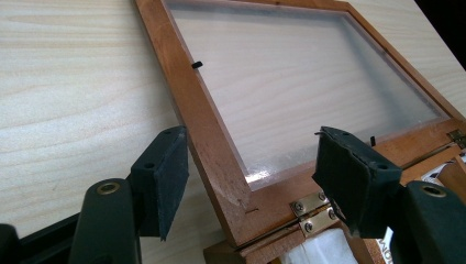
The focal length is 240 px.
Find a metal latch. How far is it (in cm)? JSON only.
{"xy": [312, 210], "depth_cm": 11.1}
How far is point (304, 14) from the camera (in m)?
0.27
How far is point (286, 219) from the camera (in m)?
0.10
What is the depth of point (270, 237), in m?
0.10
